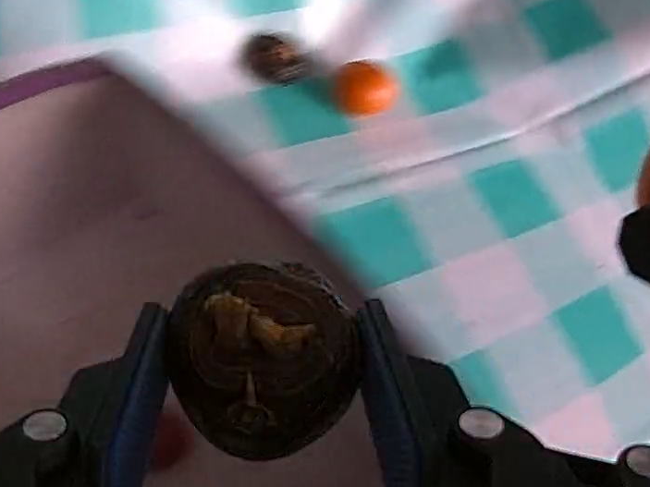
If a depth map placed the dark wrinkled fruit at (264, 371) at the distance where the small orange at (366, 89) really is, would the mapped distance for the dark wrinkled fruit at (264, 371) be too low or too high? -> Too high.
To switch this shot from landscape to portrait, suppose you rotate it a quarter turn to the right, clockwise. Would the small orange at (366, 89) then sit below or above the dark wrinkled fruit at (264, 371)? -> Below.
Nudge the dark wrinkled fruit at (264, 371) a little rightward in the picture: are the small orange at (366, 89) and the dark wrinkled fruit at (264, 371) then further apart or closer together? -> Closer together.
